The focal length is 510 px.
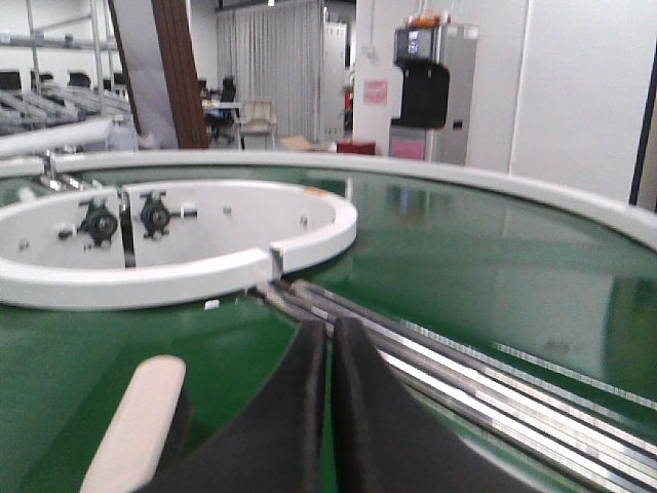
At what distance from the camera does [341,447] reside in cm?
9.6

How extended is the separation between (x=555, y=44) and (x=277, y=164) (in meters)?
2.381

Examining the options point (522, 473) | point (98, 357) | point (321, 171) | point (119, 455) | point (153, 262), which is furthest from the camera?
point (321, 171)

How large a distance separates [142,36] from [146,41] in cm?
4.0

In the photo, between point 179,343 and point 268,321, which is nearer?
point 179,343

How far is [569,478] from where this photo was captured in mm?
360

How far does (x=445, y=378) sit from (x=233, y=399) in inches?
7.60

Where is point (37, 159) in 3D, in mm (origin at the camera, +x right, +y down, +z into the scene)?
(-808, -195, 1419)

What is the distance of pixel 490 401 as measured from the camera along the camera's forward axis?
0.440 meters

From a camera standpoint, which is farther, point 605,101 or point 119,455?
point 605,101

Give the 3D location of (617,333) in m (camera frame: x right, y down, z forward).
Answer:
(0.314, 0.113, 0.559)

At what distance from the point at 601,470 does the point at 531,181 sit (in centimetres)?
98.1

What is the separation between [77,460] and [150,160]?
1339mm

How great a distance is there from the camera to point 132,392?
0.352m

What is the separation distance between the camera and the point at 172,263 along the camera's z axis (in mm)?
1147

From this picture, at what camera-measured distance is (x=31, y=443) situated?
380mm

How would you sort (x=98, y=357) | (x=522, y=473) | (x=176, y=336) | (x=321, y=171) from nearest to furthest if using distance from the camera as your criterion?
1. (x=522, y=473)
2. (x=98, y=357)
3. (x=176, y=336)
4. (x=321, y=171)

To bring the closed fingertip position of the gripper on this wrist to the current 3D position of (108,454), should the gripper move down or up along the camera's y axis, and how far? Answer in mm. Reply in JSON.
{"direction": "down", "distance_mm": 100}

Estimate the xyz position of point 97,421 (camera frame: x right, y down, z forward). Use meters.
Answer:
(-0.184, 0.152, 0.406)

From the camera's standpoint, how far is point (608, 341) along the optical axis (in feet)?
1.776

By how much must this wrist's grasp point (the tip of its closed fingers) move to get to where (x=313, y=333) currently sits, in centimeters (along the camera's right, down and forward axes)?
(-0.3, -0.8, -1.0)

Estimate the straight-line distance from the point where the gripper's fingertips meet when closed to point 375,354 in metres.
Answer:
0.026

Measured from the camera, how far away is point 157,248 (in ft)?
3.674

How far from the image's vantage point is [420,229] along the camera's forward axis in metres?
0.956

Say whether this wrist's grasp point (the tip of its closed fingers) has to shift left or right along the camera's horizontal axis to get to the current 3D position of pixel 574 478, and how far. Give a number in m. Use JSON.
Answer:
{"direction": "right", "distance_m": 0.172}

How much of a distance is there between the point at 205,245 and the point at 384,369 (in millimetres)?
1101

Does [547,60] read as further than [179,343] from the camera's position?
Yes
